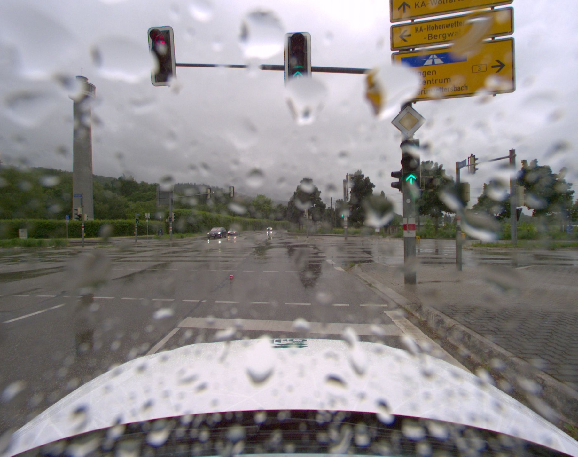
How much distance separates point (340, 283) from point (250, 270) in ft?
11.6

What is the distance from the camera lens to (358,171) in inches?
1778

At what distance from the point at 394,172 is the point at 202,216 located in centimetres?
4780

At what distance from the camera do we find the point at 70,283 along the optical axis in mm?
8198

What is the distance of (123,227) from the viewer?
47676mm

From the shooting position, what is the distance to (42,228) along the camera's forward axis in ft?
137

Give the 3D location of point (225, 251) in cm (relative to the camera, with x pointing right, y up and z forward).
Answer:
(-374, -133, 1815)

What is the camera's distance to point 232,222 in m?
76.7

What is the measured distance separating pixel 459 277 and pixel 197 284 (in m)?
6.90

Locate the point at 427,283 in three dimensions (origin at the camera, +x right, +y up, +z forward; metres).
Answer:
(3.29, -1.29, 7.57)

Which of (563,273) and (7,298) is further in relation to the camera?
(563,273)

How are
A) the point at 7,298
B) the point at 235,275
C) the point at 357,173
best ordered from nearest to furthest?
the point at 7,298 < the point at 235,275 < the point at 357,173

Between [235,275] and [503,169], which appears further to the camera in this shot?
[235,275]

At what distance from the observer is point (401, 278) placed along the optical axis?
318 inches

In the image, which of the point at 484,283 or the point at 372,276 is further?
the point at 372,276

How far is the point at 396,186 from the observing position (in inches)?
315

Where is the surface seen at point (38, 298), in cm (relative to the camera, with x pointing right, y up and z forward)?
(-538, -148, 647)

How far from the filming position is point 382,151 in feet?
25.8

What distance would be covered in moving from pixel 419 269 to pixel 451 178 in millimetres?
33659

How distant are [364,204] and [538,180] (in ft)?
63.8

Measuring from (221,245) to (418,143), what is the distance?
690 inches

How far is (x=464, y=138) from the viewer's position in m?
7.48

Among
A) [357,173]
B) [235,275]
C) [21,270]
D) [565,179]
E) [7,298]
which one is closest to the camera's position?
[7,298]
